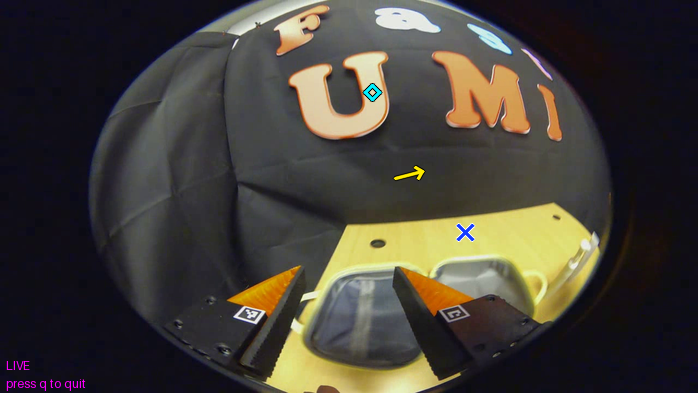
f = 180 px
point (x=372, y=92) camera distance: 43.3 centimetres.
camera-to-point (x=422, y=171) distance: 53.8 centimetres.
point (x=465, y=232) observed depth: 51.2 centimetres.
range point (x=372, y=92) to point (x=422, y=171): 33.1 centimetres.
